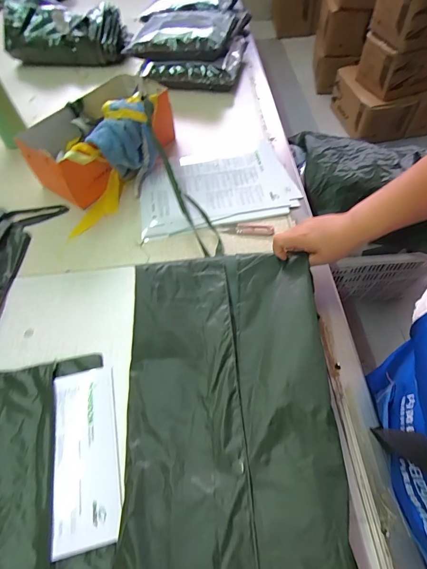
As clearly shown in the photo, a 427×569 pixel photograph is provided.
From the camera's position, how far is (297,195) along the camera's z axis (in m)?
0.654

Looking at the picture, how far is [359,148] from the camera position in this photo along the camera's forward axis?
3.580 feet

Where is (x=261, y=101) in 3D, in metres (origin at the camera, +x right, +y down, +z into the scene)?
(0.136, -0.515, 0.901)

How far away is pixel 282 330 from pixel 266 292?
0.063 m

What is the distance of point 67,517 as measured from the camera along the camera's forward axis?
1.252ft

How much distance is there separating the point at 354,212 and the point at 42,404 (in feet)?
1.716

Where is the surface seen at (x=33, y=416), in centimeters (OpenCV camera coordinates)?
(-25.1, 18.4, 44.5)

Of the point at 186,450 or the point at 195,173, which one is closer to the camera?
the point at 186,450

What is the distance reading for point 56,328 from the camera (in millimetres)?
526

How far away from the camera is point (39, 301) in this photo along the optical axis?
558mm

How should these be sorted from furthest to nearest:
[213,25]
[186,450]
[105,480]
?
[213,25] > [105,480] > [186,450]

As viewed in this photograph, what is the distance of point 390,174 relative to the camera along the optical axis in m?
1.035

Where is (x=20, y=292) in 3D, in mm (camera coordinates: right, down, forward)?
(-342, 15, 566)

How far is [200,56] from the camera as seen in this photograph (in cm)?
83.9

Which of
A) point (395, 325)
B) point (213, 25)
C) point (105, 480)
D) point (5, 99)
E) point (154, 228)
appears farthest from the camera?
point (395, 325)

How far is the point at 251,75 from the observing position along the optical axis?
97.1 centimetres

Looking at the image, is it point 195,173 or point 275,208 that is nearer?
point 275,208

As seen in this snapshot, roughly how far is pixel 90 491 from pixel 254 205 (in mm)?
535

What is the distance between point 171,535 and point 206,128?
33.36 inches

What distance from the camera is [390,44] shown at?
2.040 m

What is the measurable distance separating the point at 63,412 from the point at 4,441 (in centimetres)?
7.9

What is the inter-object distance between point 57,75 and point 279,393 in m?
1.183

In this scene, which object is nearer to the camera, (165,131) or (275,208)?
(275,208)
